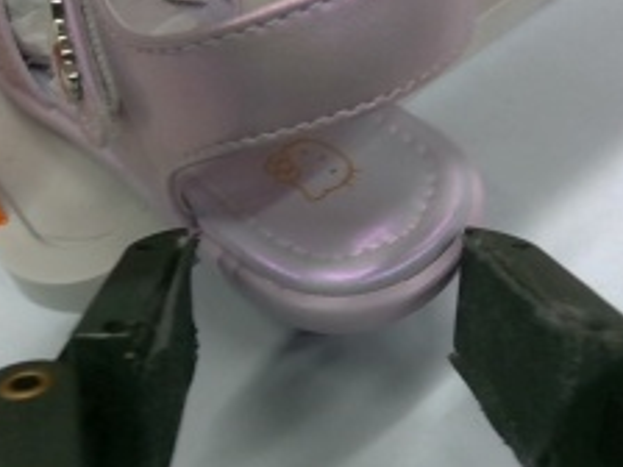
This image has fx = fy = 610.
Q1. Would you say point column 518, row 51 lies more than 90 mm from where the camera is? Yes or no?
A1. Yes.

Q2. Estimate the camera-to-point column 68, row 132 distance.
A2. 150 mm.

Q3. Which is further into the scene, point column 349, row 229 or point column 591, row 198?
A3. Point column 591, row 198.

